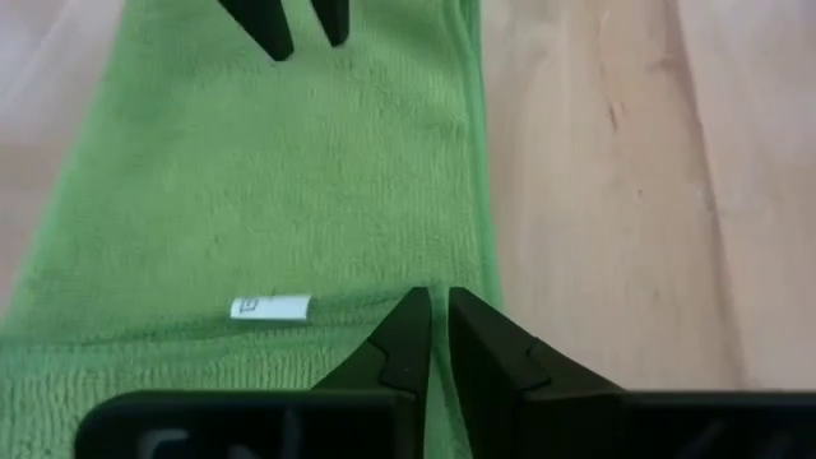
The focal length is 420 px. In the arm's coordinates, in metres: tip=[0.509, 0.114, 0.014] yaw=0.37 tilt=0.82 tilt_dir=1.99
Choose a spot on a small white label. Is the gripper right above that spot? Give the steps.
Small white label: at (272, 307)
Going straight down, the gripper lands at: (444, 317)
Error right in the image ≈ -0.051 m
Error up in the image ≈ 0.003 m
Image right, in the arm's axes = (cos(yaw), sin(yaw)) = (cos(0.37), sin(0.37)) = (0.932, 0.362)
Image up, in the arm's axes = (-sin(yaw), cos(yaw)) = (-0.362, 0.932)
Move = error right × image right + error up × image up = -0.051 × (0.932, 0.362) + 0.003 × (-0.362, 0.932) = (-0.049, -0.016) m
New position = tip + move = (0.509, 0.114) + (-0.049, -0.016) = (0.460, 0.098) m
Distance to move = √((-0.049)² + (-0.016)²) = 0.052 m
Lined up (within 0.02 m)? 0.052 ≥ 0.02, so no
